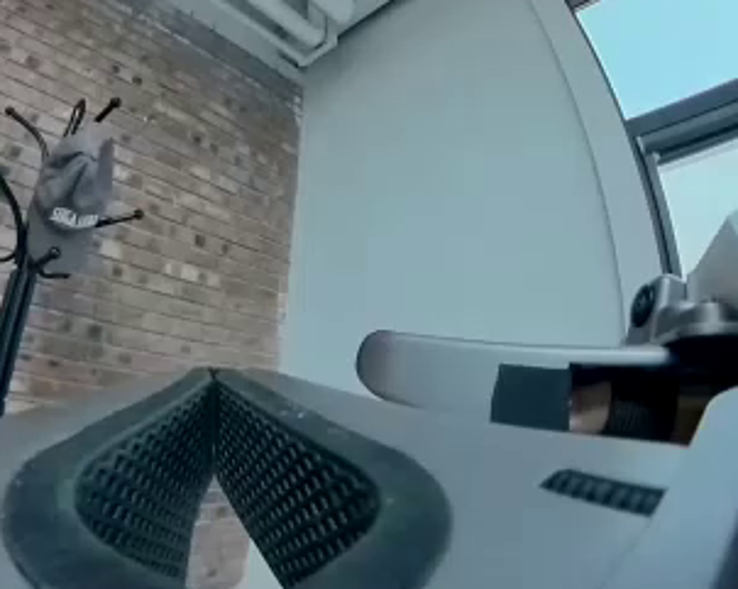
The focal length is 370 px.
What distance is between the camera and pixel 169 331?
1.005 m

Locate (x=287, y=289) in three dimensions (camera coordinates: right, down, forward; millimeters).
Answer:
(-306, -13, 1427)

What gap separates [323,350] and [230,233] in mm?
518

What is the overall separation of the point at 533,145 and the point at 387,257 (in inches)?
21.90

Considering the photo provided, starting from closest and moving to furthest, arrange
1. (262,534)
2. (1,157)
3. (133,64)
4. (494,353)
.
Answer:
1. (262,534)
2. (494,353)
3. (1,157)
4. (133,64)

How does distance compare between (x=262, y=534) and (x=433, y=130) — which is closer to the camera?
(x=262, y=534)

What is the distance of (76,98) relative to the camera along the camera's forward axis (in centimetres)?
72.2

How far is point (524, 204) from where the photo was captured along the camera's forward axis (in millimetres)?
1075

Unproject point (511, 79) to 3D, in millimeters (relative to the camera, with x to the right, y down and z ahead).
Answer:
(505, -640, 1118)

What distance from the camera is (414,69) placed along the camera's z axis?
130.6 cm

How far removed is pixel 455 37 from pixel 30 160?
149.6cm

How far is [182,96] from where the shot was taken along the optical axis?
104.2 centimetres

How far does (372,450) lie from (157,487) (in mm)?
53

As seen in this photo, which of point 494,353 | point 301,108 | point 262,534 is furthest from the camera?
point 301,108

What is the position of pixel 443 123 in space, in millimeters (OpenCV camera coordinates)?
(280, -552, 1224)

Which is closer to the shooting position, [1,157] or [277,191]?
[1,157]

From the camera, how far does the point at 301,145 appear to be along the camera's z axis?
1540mm

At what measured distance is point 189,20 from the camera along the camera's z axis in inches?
42.05

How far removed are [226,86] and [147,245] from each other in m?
0.754

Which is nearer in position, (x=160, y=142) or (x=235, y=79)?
(x=160, y=142)

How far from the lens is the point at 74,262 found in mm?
515

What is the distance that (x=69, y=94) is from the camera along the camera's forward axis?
702mm

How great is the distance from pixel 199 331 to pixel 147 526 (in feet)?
3.667
